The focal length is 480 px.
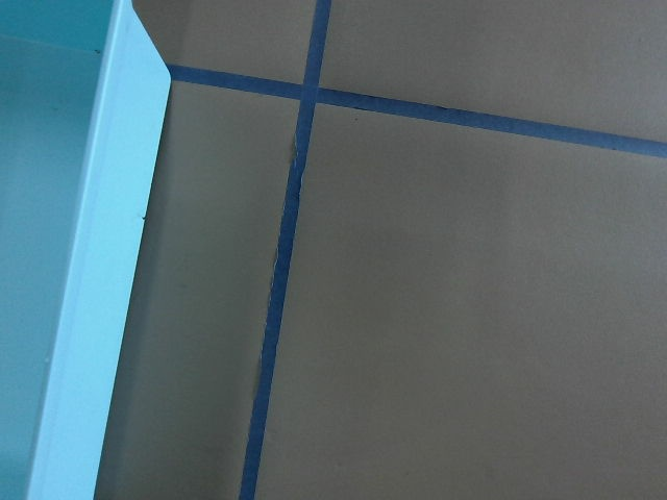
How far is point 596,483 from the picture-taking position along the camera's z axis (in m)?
0.328

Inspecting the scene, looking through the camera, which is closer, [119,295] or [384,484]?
[119,295]

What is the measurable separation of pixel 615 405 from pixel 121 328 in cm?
33.4

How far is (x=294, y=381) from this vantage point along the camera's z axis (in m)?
0.324

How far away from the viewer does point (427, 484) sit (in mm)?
325

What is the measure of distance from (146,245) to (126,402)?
0.106 m

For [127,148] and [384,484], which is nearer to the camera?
[127,148]

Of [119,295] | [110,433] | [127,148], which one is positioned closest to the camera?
[127,148]

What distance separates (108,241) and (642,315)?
34.2cm

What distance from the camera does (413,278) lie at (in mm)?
325

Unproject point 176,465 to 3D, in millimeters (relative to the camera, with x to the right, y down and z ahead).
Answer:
(-106, 145, 321)

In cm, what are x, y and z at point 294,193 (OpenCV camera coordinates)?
(-2.7, -3.7, 32.3)

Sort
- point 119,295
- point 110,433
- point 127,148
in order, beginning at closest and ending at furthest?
point 127,148
point 119,295
point 110,433

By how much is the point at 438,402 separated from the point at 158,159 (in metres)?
0.248

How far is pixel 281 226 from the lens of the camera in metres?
0.323

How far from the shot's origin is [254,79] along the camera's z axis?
0.323 meters

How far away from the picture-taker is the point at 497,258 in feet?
1.071

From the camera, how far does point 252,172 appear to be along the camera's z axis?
1.058ft

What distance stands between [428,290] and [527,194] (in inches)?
3.68

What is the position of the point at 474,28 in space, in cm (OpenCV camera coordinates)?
(9.5, -14.9, 32.6)

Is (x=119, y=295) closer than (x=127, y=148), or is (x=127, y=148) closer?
(x=127, y=148)

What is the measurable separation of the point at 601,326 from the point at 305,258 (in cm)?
20.7

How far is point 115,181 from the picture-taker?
25.0cm
